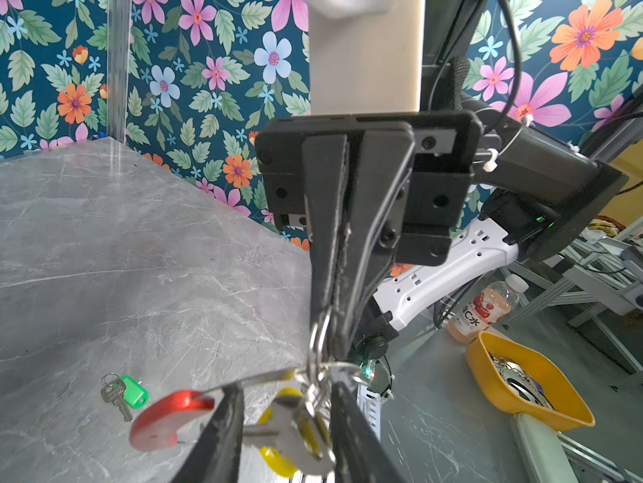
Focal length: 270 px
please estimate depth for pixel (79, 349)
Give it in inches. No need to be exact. around 13 inches
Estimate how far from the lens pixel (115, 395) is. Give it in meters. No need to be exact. around 0.31 meters
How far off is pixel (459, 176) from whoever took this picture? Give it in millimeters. around 129 millimeters
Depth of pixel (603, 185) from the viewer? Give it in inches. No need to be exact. around 13 inches
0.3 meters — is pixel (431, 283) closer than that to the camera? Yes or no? no
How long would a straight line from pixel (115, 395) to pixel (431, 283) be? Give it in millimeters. around 447 millimeters
